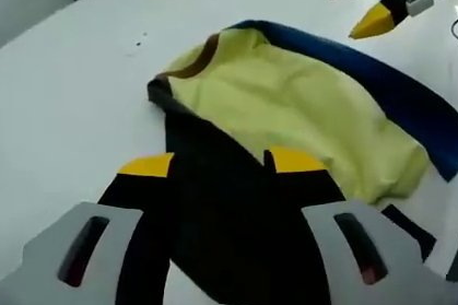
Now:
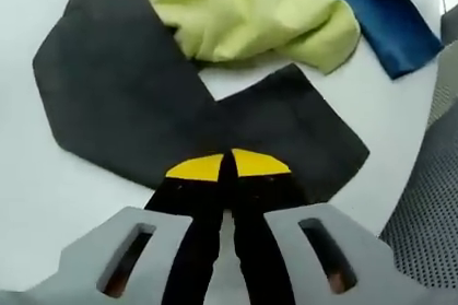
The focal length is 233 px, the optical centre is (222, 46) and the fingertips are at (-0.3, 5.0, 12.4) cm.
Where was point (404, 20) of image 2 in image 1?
[452, 129]
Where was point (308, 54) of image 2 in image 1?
[399, 191]
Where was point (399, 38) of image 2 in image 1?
[449, 146]
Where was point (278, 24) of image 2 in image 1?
[379, 180]
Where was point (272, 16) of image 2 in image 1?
[375, 175]
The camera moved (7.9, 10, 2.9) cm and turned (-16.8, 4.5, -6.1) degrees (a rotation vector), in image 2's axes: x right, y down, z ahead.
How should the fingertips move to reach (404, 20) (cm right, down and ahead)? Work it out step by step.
In image 1: (452, 129)
Lens distortion: too large to triangulate
Depth by eye ~ 18.3 cm
Right of the camera ~ 18.6 cm
Down from the camera ~ -2.7 cm
Offset = (right, down, depth) - fingertips = (18.6, -2.7, 18.3) - (-0.3, 5.0, 12.4) = (18.9, -7.7, 5.9) cm
If I closed now, would that point be between the fingertips? no
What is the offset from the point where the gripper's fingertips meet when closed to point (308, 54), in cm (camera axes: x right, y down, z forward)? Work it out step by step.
In image 1: (399, 191)
Lens distortion: too large to triangulate
Depth by eye ~ 15.8 cm
Right of the camera ~ 6.1 cm
Down from the camera ~ 0.5 cm
Offset = (right, down, depth) - fingertips = (6.1, 0.5, 15.8) - (-0.3, 5.0, 12.4) = (6.4, -4.5, 3.4) cm
If I closed now, would that point be between the fingertips? no
